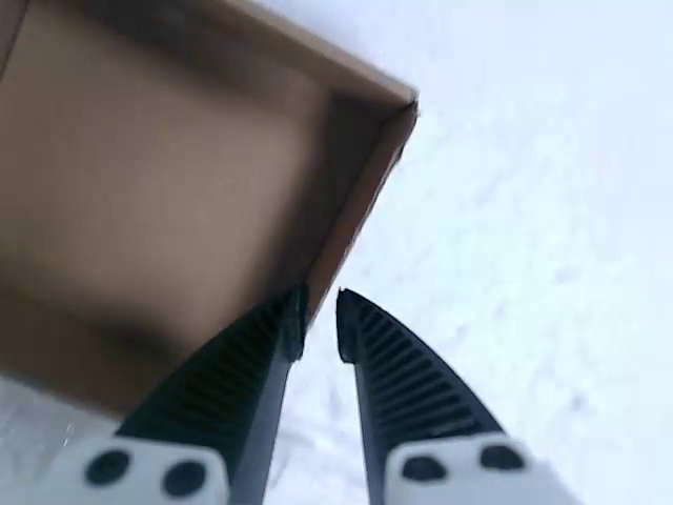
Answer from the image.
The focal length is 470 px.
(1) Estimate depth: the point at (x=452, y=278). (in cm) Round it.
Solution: 21
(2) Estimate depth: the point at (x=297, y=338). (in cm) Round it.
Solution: 12
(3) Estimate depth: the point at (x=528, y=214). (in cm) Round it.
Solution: 21
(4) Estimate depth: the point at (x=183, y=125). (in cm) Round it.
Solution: 20
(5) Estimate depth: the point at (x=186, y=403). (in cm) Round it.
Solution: 9
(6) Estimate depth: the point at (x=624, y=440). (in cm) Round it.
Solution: 23
